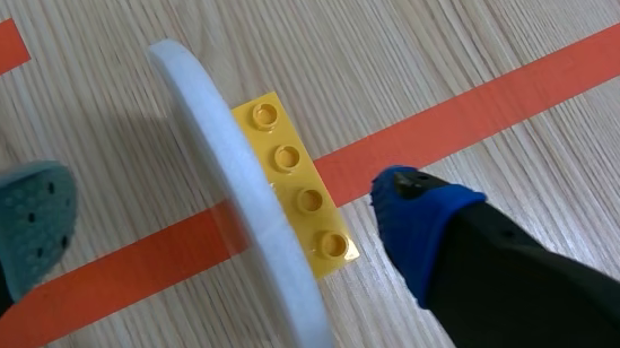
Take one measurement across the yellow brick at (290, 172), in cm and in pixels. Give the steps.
Real span ≈ 6.3 cm
Endpoints: (254, 100), (339, 268)
Apparent span = sqrt((339 - 254)^2 + (268 - 100)^2) = 188 px
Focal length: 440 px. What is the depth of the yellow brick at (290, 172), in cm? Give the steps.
Distance = focal length * real span / apparent span = 440 * 6.3 / 188 = 14.7 cm
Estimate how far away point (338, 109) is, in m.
0.176
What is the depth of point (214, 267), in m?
0.164
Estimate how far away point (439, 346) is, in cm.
16.2
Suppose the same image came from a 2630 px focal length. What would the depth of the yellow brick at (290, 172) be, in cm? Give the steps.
Distance = focal length * real span / apparent span = 2630 * 6.3 / 188 = 88.1 cm
